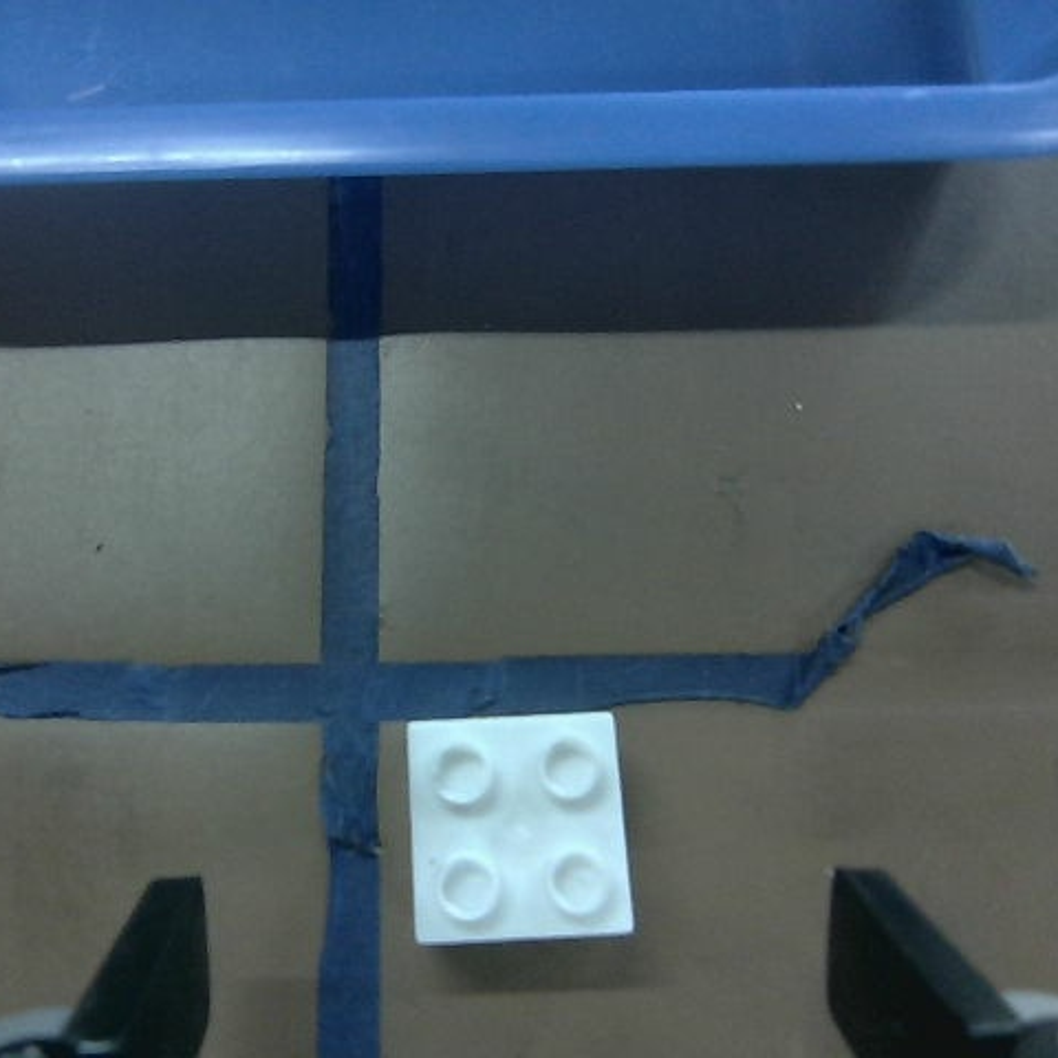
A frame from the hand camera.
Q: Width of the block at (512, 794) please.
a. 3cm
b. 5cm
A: a
